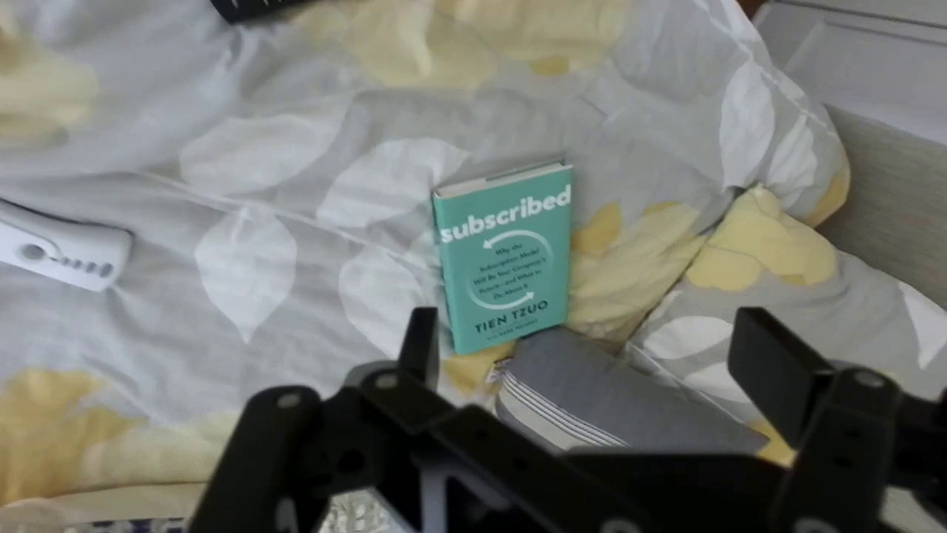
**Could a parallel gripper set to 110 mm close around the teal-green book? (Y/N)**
N

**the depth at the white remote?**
454 mm

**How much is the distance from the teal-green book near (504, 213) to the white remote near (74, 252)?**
402 mm

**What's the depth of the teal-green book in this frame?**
610 mm

